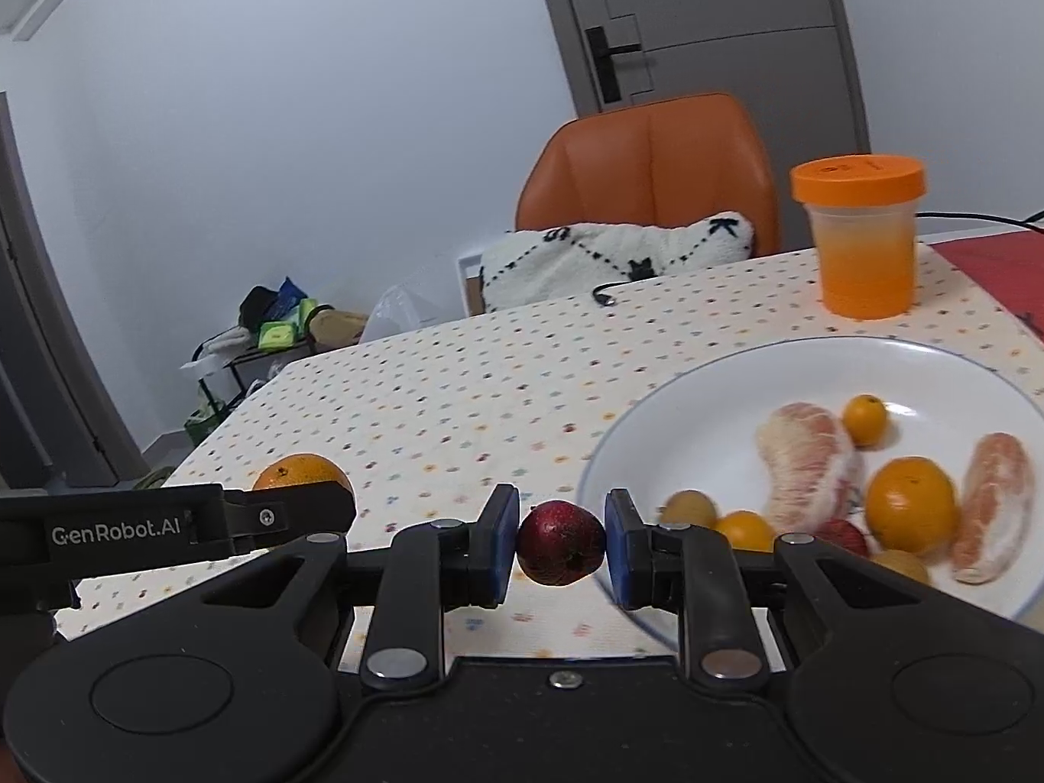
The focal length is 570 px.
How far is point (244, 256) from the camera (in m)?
1.86
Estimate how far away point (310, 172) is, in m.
1.71
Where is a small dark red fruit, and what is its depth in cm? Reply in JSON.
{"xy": [559, 542], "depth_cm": 11.7}
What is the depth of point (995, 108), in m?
0.81
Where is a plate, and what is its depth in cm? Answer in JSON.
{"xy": [711, 416], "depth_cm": 28.4}
